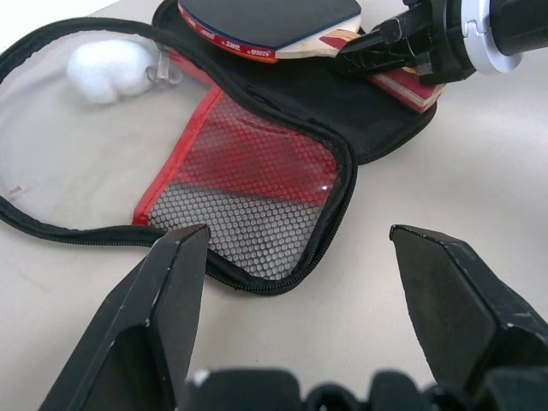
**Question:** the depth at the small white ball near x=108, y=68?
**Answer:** 258 millimeters, roughly.

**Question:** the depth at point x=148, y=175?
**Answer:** 233 millimeters, roughly.

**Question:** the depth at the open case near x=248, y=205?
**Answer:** 211 millimeters, roughly.

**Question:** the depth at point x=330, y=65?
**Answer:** 261 millimeters, roughly.

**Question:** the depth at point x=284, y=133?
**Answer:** 223 millimeters, roughly.

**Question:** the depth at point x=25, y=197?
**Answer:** 227 millimeters, roughly.

